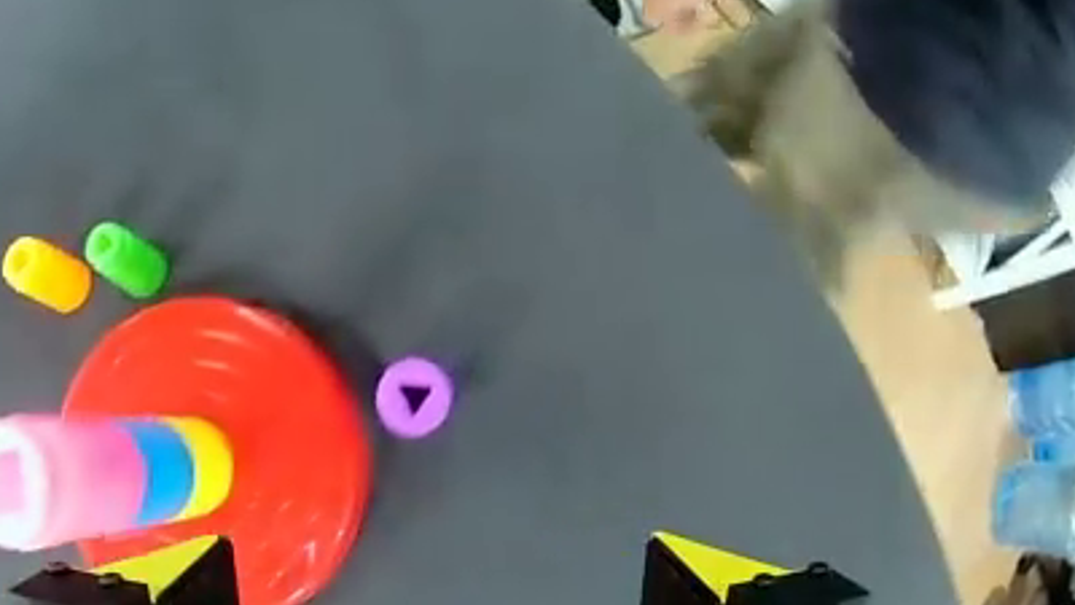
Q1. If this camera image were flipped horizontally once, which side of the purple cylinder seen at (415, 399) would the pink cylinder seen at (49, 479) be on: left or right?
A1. right

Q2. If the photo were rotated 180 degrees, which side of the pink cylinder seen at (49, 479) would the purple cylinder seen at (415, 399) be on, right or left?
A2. left

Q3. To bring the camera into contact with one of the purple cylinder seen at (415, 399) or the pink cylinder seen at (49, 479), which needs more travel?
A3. the purple cylinder

